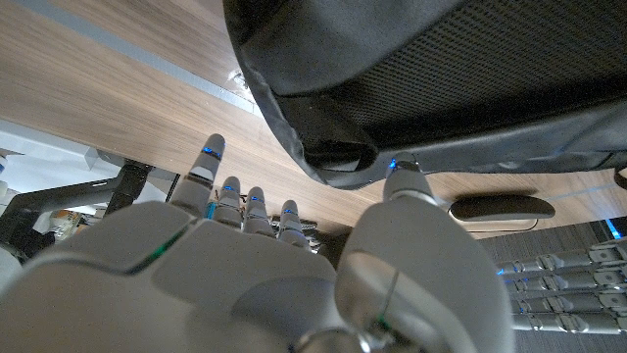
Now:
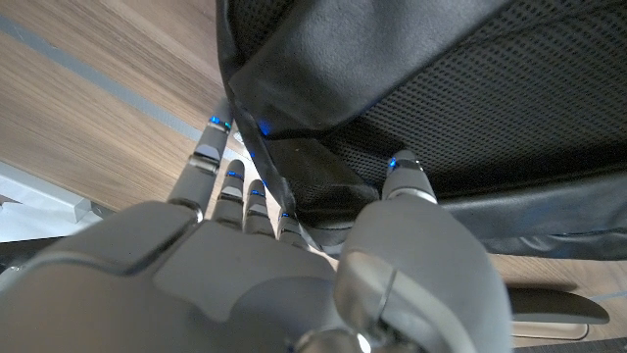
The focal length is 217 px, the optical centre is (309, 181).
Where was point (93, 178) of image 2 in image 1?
[97, 129]
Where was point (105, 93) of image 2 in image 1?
[90, 41]
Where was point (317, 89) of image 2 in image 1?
[327, 54]
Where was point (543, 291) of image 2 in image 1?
[508, 197]
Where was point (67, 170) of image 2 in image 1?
[67, 122]
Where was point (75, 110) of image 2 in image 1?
[62, 60]
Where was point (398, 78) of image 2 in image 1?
[400, 43]
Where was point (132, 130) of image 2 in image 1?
[128, 79]
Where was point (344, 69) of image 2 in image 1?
[352, 35]
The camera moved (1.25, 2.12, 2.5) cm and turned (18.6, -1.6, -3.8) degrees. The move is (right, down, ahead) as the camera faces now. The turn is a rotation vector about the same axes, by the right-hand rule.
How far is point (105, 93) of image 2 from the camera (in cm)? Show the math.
In image 1: (90, 41)
Lens distortion: small, but non-square pixels can throw off triangulation
Depth by eye ≈ 24.2 cm
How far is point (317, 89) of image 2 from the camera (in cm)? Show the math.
In image 1: (327, 54)
Lens distortion: small, but non-square pixels can throw off triangulation
Depth by eye ≈ 11.4 cm
